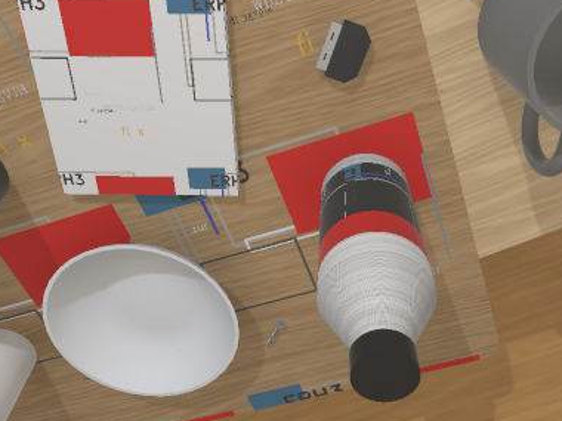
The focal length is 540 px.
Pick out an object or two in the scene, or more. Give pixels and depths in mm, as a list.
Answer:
- book [127,43]: 328 mm
- bolt [278,327]: 430 mm
- plug [343,50]: 318 mm
- bowl [141,319]: 441 mm
- bottle [374,274]: 251 mm

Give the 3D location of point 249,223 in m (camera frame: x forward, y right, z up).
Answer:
(0.394, -0.022, -0.009)

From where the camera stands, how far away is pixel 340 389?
18.42 inches

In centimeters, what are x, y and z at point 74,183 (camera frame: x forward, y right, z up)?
(37.9, -13.9, 1.8)

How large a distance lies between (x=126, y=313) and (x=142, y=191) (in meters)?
0.116

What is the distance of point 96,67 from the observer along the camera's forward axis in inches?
13.27

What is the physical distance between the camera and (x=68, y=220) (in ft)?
1.331

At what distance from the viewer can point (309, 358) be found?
1.487 ft

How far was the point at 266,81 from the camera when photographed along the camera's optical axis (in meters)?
0.341

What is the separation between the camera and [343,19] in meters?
0.318

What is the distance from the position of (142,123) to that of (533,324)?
55.4 cm

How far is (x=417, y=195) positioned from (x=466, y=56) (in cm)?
9.9

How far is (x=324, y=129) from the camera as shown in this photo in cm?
35.3

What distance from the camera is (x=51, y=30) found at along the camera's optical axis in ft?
1.078
